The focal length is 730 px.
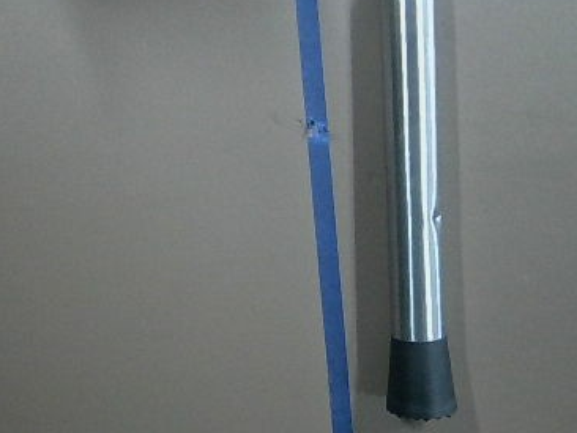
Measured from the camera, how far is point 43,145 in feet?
1.086

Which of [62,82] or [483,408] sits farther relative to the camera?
[483,408]

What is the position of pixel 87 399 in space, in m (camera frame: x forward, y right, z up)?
(0.343, -0.095, -0.087)

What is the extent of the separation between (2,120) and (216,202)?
10.5cm

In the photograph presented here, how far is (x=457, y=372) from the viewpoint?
0.356 meters

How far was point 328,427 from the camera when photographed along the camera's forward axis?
35.4 centimetres

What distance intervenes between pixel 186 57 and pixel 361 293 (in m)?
0.137

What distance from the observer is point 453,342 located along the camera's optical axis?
13.97 inches

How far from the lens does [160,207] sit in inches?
13.30

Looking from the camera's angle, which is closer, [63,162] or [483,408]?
[63,162]

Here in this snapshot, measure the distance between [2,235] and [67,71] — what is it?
8.1cm

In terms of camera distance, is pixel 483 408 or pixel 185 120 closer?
pixel 185 120

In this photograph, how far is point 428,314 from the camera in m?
0.331

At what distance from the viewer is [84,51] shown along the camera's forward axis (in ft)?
1.079

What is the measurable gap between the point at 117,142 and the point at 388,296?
14.6cm

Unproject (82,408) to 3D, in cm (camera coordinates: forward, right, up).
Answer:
(34.3, -9.8, -9.1)

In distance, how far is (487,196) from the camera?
0.350 m

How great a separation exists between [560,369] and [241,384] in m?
0.154

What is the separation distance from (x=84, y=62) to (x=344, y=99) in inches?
4.72

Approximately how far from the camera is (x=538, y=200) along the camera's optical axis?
13.86 inches

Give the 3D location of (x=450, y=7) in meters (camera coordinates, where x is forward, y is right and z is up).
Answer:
(0.341, 0.074, 0.096)
